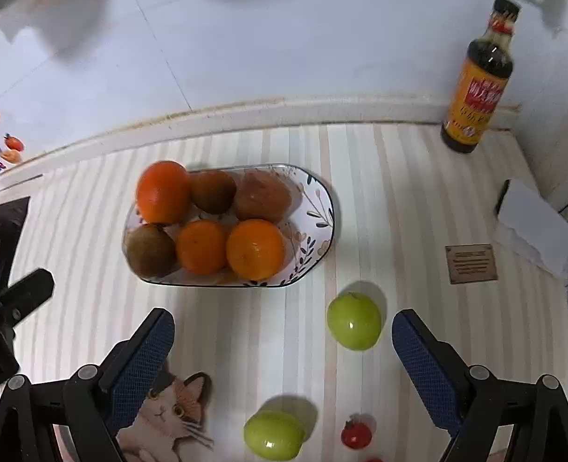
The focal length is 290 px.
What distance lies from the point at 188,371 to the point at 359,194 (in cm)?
30.6

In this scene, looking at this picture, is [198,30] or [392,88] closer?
[198,30]

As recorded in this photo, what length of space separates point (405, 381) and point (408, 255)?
146 millimetres

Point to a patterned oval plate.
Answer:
(322, 213)

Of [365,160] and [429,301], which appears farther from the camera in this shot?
[365,160]

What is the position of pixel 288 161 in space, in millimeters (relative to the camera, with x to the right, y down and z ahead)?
(7, -98, 397)

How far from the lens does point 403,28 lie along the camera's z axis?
0.870ft

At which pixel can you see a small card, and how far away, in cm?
(470, 263), 30.4 cm

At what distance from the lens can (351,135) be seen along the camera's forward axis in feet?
1.321

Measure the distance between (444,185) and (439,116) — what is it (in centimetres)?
12.3

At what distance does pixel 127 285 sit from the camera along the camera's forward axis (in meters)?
0.353

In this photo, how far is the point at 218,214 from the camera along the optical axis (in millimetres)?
352

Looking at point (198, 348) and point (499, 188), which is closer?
point (198, 348)

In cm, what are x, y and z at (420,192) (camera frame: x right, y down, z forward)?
(18.2, -5.1, 35.2)

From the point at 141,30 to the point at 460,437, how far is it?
0.430 m

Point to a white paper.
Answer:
(536, 227)

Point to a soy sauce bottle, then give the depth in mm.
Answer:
(477,97), 272 mm

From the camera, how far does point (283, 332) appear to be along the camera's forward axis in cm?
30.6

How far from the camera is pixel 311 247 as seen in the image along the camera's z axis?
1.074 ft

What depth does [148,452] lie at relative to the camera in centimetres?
25.5

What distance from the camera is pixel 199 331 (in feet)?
1.041
